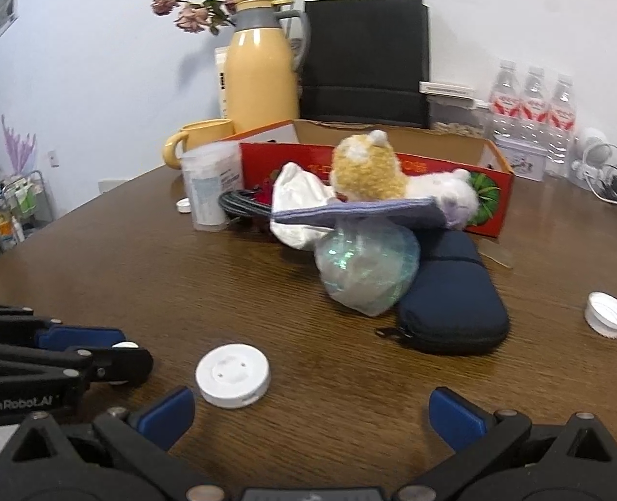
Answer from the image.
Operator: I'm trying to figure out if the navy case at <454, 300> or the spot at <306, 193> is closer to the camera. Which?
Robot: the navy case at <454, 300>
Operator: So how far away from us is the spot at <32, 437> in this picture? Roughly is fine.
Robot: ~0.06 metres
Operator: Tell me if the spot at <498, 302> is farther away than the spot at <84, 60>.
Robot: no
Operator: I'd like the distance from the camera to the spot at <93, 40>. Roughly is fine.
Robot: ~1.00 metres
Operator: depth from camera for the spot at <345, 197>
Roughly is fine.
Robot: ~0.31 metres
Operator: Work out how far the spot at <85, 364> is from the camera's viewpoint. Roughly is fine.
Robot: ~0.14 metres
